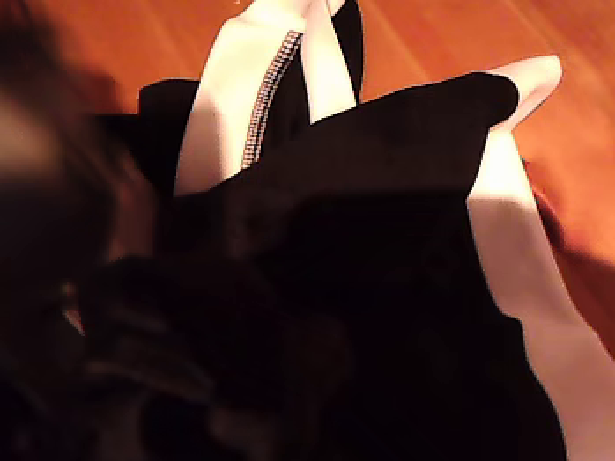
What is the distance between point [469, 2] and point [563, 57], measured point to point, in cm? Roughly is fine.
5
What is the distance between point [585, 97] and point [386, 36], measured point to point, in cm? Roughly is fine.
9
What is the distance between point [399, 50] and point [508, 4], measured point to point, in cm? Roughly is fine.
5
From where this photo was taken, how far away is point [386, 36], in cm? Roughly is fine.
38
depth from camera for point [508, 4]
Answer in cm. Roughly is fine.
37
